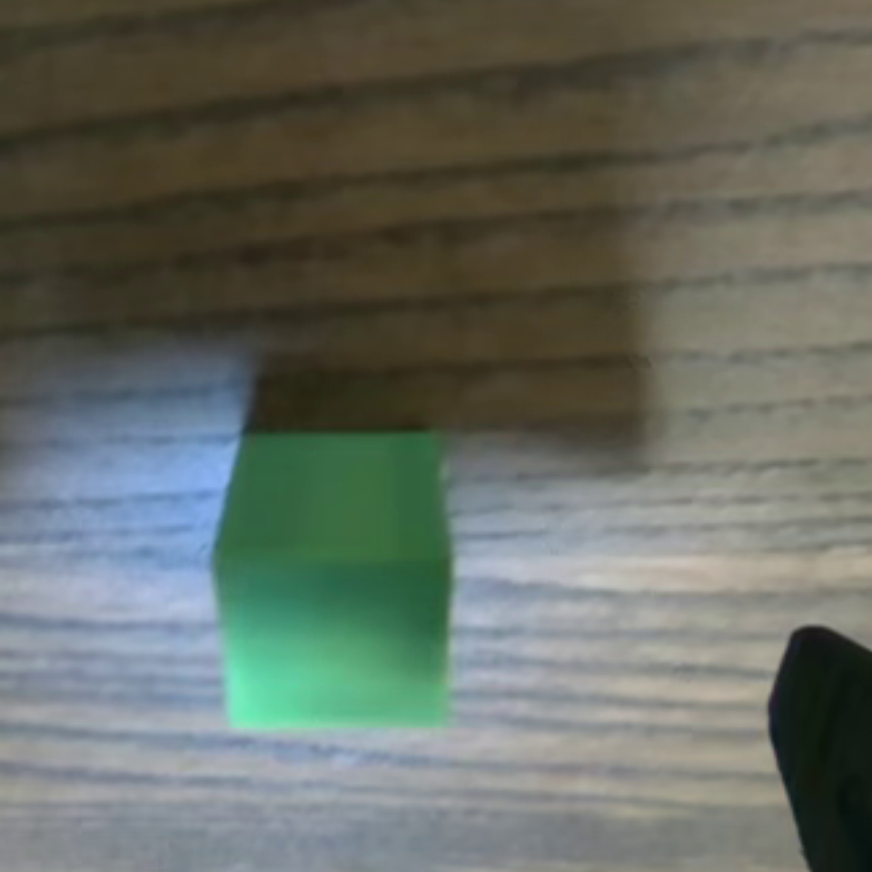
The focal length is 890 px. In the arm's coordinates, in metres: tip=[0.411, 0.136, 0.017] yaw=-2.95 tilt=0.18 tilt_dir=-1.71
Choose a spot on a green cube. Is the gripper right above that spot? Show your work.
Green cube: pixel (336, 581)
Where the gripper would land: (348, 645)
Error right in the image ≈ -0.001 m
Error up in the image ≈ 0.008 m
Image right, in the arm's axes = (cos(yaw), sin(yaw)) = (cos(-2.95), sin(-2.95)) = (-0.982, -0.190)
Image up, in the arm's axes = (-sin(yaw), cos(yaw)) = (0.190, -0.982)
Move = error right × image right + error up × image up = -0.001 × (-0.982, -0.190) + 0.008 × (0.190, -0.982) = (0.003, -0.008) m
Target = tip + move = (0.411, 0.136) + (0.003, -0.008) = (0.414, 0.128) m
Distance to move = √(0.003² + (-0.008)²) = 0.009 m
Lined up (within 0.02 m)? 0.009 < 0.02, so yes
